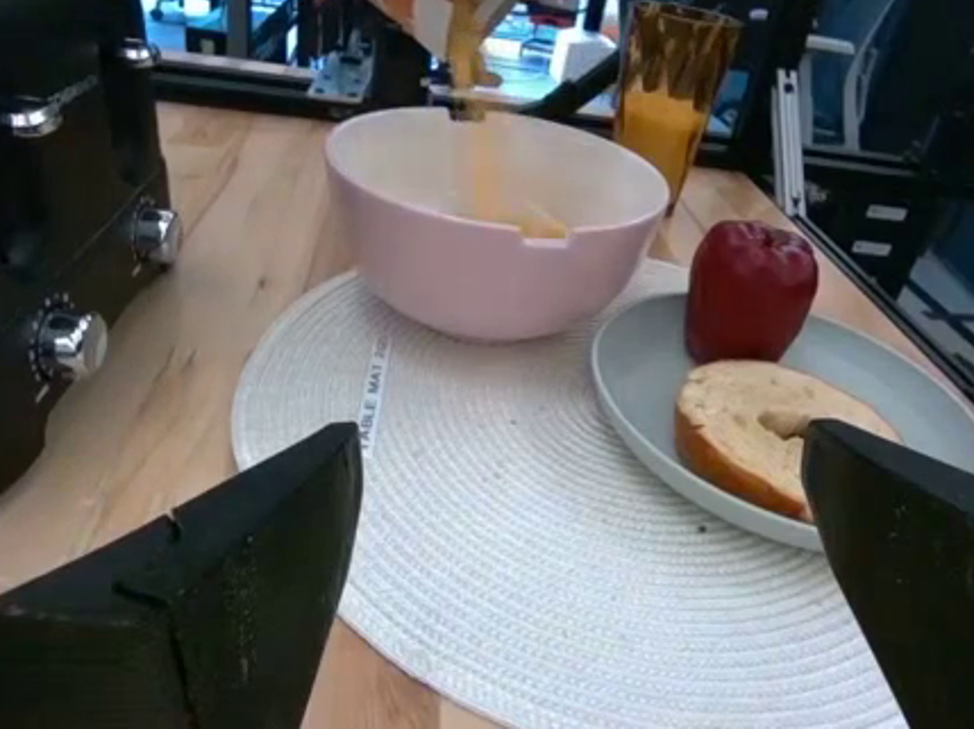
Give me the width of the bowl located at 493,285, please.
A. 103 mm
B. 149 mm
B.

